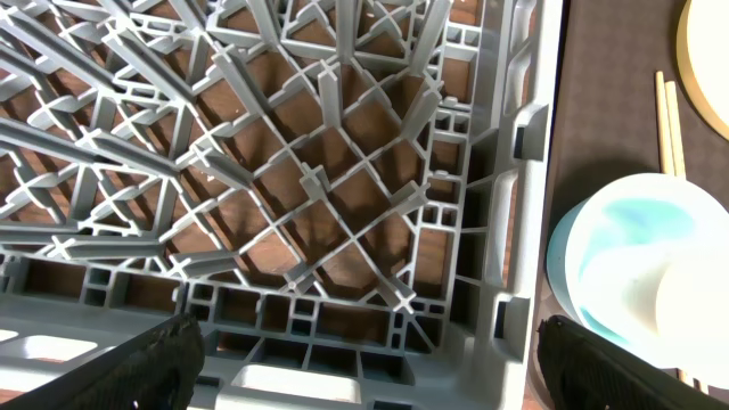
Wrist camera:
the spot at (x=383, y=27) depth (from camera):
26.7 cm
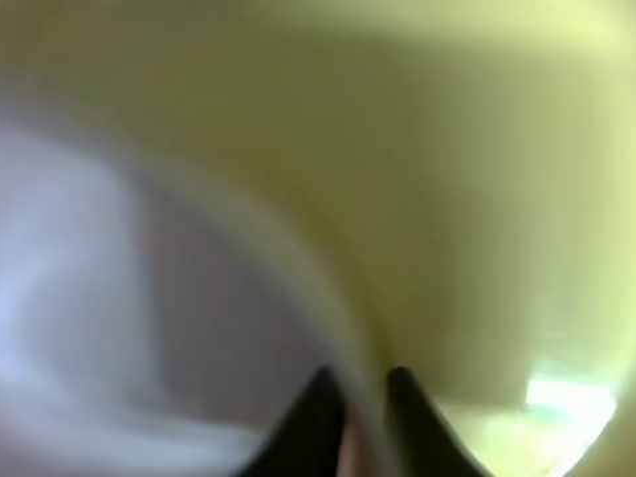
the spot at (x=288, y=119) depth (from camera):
10.5 cm
